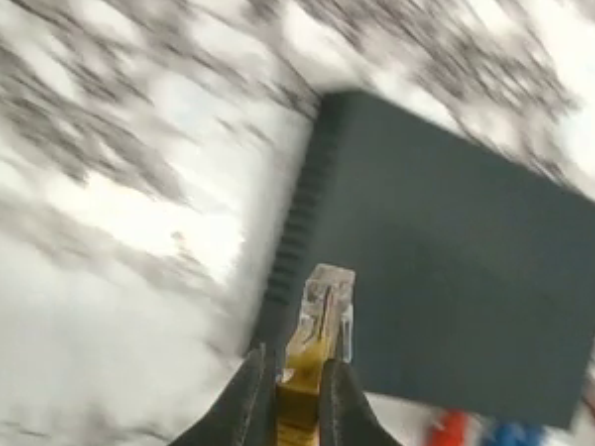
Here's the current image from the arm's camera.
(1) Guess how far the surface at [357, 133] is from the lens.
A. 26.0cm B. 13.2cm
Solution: A
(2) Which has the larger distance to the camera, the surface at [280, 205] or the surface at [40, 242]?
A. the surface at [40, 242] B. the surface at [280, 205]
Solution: B
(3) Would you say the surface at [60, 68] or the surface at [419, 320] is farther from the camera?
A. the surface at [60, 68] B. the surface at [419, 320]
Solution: B
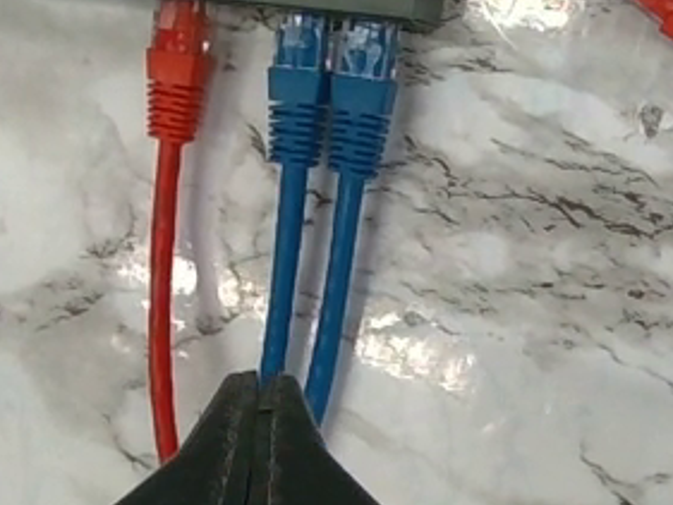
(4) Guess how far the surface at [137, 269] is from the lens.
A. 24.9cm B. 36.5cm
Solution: A
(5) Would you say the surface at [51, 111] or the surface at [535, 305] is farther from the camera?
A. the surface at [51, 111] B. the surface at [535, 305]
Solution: A
